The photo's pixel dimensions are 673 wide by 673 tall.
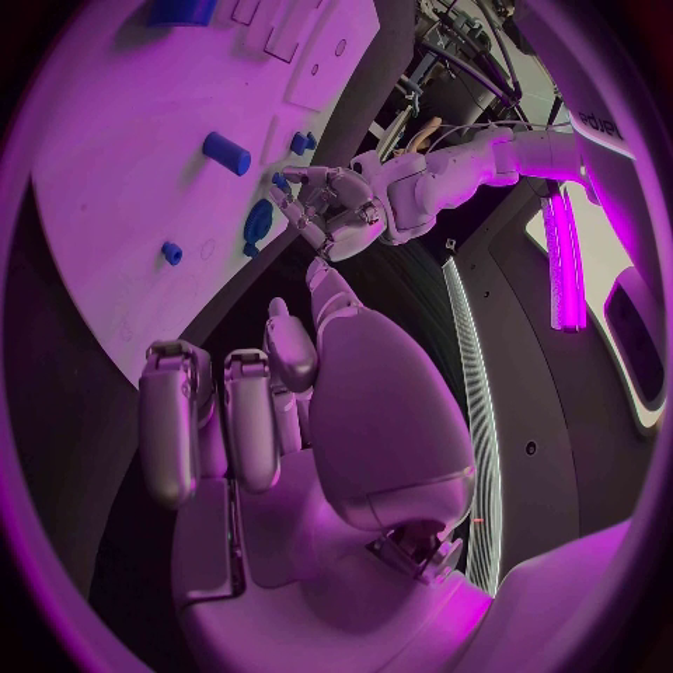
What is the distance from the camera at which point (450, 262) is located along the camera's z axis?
302.3 centimetres

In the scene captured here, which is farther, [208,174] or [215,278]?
[215,278]

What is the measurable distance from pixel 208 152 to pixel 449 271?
373.9cm

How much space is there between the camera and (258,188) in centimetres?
21.7

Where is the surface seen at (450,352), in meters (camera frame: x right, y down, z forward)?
(1.373, 0.155, 1.907)

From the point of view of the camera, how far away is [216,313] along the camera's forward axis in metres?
0.316

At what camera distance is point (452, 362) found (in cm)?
184.1

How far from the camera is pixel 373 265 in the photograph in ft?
5.593

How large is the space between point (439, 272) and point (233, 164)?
3450 mm

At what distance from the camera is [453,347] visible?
2014 mm

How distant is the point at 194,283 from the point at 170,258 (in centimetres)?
9.3

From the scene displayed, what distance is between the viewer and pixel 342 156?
1.691 feet

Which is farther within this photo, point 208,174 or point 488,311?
point 488,311

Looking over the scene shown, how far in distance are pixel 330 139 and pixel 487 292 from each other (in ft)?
8.906

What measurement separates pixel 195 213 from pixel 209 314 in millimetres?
188

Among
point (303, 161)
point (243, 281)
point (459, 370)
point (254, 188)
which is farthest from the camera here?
point (459, 370)

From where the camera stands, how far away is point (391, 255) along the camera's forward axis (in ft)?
6.578

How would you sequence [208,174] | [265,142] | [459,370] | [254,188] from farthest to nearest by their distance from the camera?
1. [459,370]
2. [254,188]
3. [265,142]
4. [208,174]

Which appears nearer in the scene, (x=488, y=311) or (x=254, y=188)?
(x=254, y=188)

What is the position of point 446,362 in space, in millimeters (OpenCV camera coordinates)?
(1217, 225, 1765)

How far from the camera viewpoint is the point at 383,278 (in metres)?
1.695

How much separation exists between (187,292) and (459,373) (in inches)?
92.77

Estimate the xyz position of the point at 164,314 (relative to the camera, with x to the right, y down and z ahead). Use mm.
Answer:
(-183, -19, 159)
